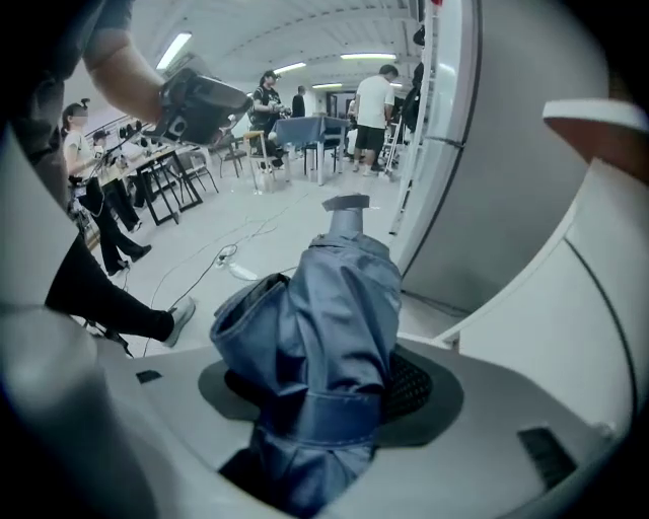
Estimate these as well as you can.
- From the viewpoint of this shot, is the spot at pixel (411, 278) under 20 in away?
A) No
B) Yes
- A) No
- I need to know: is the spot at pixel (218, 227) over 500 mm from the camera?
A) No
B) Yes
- B) Yes
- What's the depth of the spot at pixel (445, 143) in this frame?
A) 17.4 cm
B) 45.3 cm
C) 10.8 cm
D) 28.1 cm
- D) 28.1 cm
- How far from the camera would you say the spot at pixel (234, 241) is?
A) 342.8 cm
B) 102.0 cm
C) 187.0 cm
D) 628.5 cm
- B) 102.0 cm
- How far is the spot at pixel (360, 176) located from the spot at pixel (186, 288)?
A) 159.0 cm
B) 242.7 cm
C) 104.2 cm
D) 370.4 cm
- B) 242.7 cm
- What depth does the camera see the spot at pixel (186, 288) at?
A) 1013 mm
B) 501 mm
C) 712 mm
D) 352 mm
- C) 712 mm
